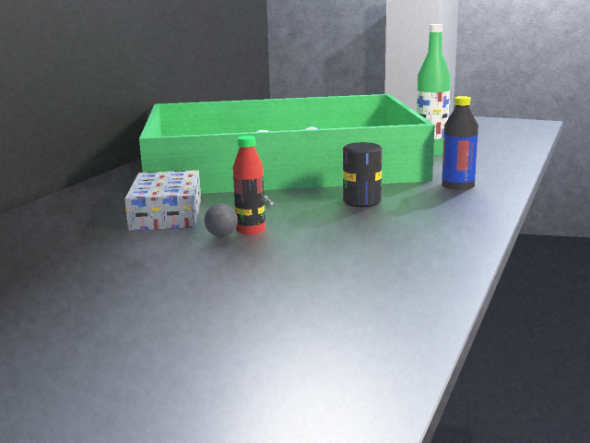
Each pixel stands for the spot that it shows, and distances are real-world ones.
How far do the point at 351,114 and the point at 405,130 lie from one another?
39.2 centimetres

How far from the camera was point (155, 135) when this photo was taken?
1.645 m

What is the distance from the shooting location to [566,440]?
2.148 metres

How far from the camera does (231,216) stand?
120.8cm

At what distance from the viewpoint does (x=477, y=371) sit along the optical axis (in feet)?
8.284

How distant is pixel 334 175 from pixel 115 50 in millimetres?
603

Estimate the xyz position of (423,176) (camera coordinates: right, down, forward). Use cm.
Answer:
(27.1, -9.4, 151.8)

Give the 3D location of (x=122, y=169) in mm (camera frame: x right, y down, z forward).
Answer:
(-403, -122, 1677)

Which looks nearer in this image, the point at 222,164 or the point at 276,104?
the point at 222,164

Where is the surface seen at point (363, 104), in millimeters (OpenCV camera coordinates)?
(176, -299, 1849)

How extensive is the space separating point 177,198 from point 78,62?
0.497 metres

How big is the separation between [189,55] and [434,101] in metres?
0.687

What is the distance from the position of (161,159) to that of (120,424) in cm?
79.7

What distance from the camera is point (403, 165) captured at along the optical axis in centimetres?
150.5

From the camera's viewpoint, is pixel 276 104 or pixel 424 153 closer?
pixel 424 153

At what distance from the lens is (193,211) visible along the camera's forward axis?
49.95 inches

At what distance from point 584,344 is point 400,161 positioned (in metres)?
1.572

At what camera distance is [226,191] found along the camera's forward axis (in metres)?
1.482

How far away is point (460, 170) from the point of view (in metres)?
1.445

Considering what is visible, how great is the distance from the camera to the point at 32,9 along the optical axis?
141.6 cm
